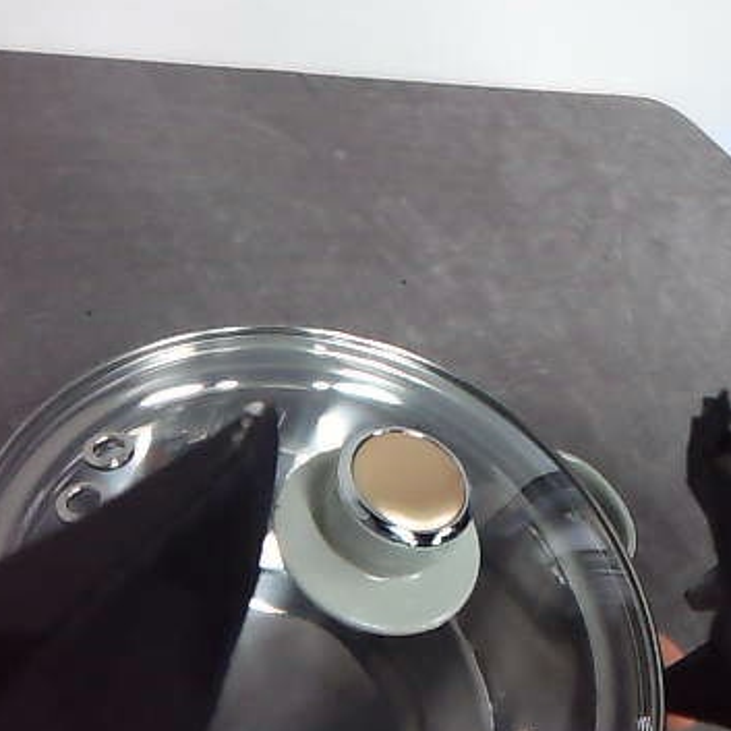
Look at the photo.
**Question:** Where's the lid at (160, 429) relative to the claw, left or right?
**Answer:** From what I can see, left.

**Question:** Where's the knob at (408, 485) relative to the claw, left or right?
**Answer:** From what I can see, left.

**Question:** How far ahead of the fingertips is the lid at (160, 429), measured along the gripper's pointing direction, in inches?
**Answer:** Around 8.0 in to go.

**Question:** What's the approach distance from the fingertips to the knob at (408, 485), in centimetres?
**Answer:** Something like 13.3 cm.

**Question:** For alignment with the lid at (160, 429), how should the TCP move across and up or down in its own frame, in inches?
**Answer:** Move 5.0 in left and 4.9 in down.

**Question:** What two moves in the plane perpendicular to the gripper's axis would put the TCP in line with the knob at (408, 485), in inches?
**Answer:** It's 1.0 in left and 4.0 in down.

